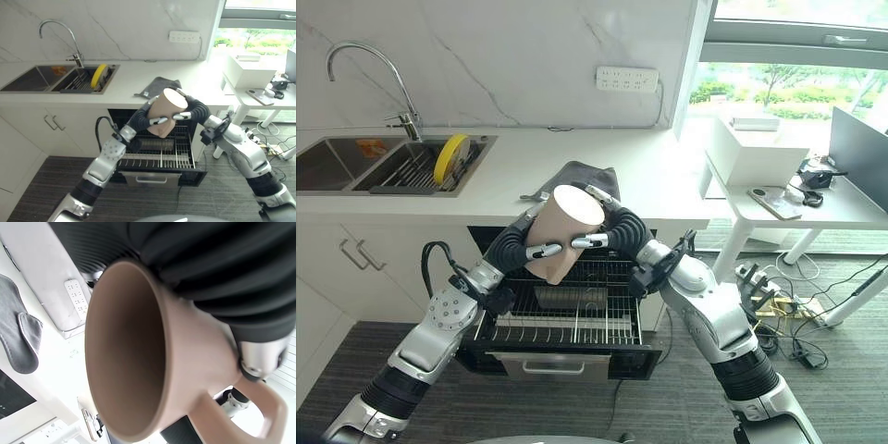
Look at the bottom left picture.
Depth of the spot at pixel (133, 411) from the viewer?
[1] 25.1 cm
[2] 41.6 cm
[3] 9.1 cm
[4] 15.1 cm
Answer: 3
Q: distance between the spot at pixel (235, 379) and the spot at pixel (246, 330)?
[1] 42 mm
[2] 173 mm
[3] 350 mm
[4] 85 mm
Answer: 1
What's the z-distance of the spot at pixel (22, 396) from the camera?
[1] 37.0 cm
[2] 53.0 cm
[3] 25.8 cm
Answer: 1
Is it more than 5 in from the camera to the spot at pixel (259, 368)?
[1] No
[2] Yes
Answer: 1
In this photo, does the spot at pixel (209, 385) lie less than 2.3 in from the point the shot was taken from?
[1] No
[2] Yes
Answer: 1
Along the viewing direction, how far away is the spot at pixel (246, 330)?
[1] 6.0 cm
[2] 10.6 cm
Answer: 1
